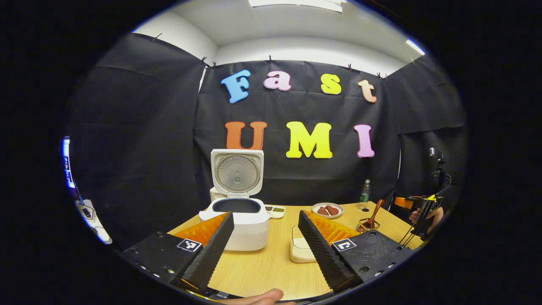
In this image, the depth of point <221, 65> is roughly 102.5 cm.
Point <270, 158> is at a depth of 98.9 cm.
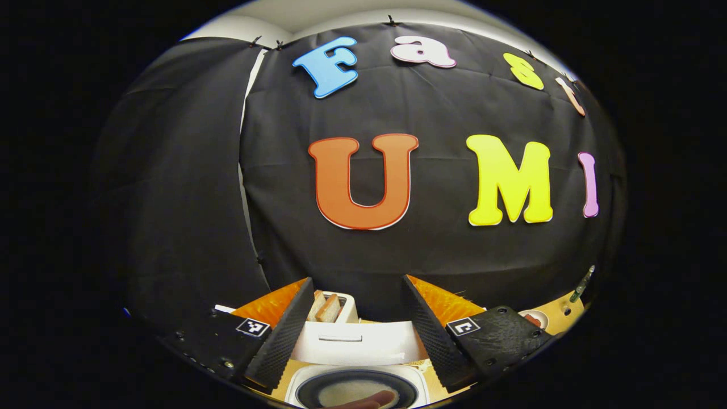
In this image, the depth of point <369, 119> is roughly 47.7 cm.
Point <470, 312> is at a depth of 7.9 cm.
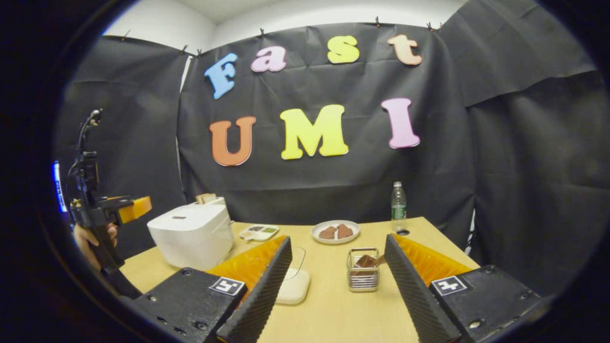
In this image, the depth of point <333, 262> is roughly 53.5 cm.
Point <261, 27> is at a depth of 105.6 cm.
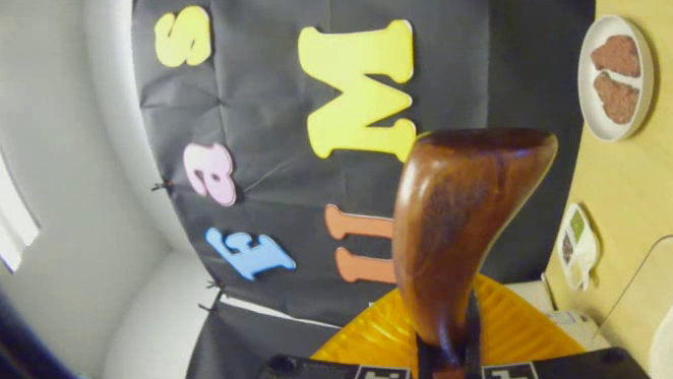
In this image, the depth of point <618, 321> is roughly 33.9 cm.
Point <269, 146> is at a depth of 95.4 cm.
